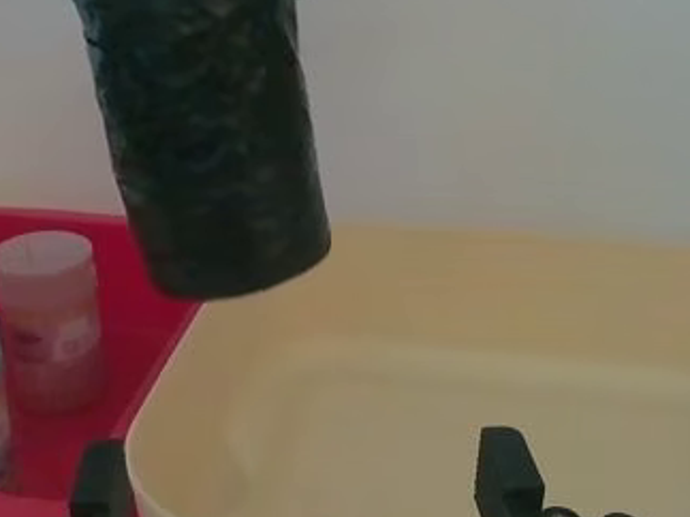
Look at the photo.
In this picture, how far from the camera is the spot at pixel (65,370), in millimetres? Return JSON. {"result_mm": 396}
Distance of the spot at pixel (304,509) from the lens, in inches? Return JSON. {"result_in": 14.3}
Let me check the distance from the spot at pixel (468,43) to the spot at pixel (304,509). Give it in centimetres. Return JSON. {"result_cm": 27.0}
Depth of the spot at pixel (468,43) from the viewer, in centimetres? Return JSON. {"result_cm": 47.8}
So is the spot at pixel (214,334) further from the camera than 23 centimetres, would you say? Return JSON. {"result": true}
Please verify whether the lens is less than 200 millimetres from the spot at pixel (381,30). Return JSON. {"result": false}
